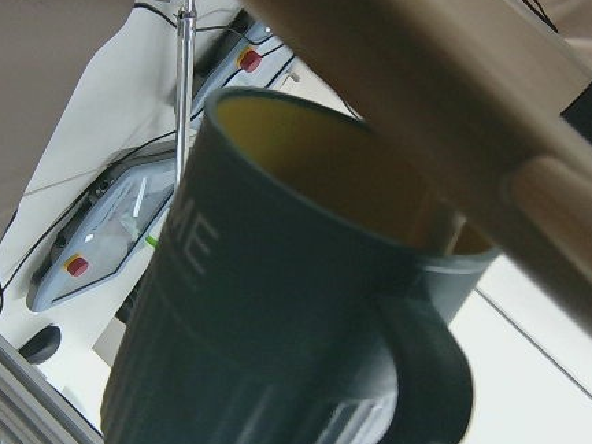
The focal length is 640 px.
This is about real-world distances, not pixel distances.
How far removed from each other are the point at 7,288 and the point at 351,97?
2.913 feet

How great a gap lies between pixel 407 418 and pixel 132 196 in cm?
87.1

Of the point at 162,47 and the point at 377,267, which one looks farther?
the point at 162,47

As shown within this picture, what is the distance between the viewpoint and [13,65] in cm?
37.9

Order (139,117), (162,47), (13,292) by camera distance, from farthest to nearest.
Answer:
(13,292) > (139,117) > (162,47)

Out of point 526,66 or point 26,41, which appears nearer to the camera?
point 26,41

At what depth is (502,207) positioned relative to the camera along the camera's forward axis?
10.8 centimetres

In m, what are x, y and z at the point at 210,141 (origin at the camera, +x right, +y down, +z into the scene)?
(-0.017, -0.016, 0.131)

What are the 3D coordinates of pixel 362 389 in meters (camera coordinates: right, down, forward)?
(0.014, 0.036, 0.138)

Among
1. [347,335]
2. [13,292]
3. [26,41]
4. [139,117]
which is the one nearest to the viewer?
[347,335]

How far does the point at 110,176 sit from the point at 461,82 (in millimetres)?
814

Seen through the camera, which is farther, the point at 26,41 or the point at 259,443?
the point at 26,41

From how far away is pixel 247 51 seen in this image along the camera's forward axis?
32.80 inches

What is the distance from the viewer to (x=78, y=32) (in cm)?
40.0

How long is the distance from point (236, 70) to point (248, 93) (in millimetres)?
707

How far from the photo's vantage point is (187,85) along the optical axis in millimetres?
759

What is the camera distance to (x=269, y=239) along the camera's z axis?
0.410ft

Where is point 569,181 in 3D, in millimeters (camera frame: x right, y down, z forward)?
(45, -7, 103)

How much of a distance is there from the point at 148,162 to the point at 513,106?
84.0 centimetres

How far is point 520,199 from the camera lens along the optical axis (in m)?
0.105

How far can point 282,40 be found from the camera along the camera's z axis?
12.3 centimetres

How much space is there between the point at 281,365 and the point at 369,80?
0.201ft

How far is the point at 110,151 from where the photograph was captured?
83.7 cm
